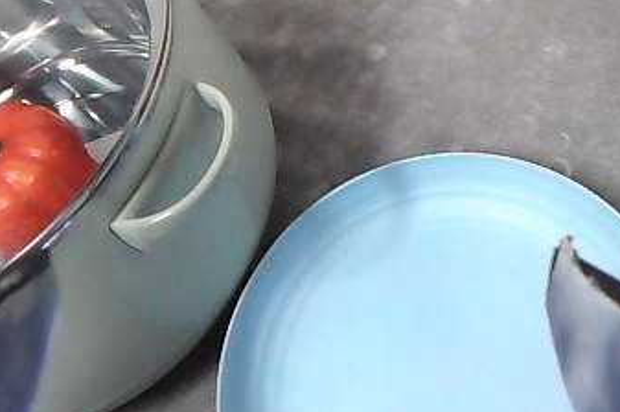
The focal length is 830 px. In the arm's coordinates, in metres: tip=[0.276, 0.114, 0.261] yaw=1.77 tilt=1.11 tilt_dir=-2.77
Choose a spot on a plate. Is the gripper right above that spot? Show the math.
Plate: pixel (436, 352)
Spot straight below the gripper: below the picture
Offset right in the picture ≈ -0.016 m
Offset up in the picture ≈ 0.091 m
Picture right, in the arm's axes = (cos(yaw), sin(yaw)) = (cos(1.77), sin(1.77)) = (-0.198, 0.980)
Picture up, in the arm's axes = (-sin(yaw), cos(yaw)) = (-0.980, -0.198)
Move = offset right * picture right + offset up * picture up = -0.016 * (-0.198, 0.980) + 0.091 * (-0.980, -0.198) = (-0.086, -0.034) m
Goal = tip + move = (0.276, 0.114) + (-0.086, -0.034) = (0.190, 0.080) m
Length of the move = sqrt((-0.086)^2 + (-0.034)^2) = 0.092 m
Lined up (within 0.02 m)? 0.092 >= 0.02, so no
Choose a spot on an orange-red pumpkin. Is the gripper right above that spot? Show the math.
Orange-red pumpkin: pixel (4, 179)
Spot straight below the gripper: below the picture
Offset right in the picture ≈ -0.196 m
Offset up in the picture ≈ 0.161 m
Picture right, in the arm's axes = (cos(yaw), sin(yaw)) = (cos(1.77), sin(1.77)) = (-0.198, 0.980)
Picture up, in the arm's axes = (-sin(yaw), cos(yaw)) = (-0.980, -0.198)
Move = offset right * picture right + offset up * picture up = -0.196 * (-0.198, 0.980) + 0.161 * (-0.980, -0.198) = (-0.119, -0.224) m
Goal = tip + move = (0.276, 0.114) + (-0.119, -0.224) = (0.157, -0.110) m
Length of the move = sqrt((-0.119)^2 + (-0.224)^2) = 0.254 m
Lined up (within 0.02 m)? 0.254 >= 0.02, so no
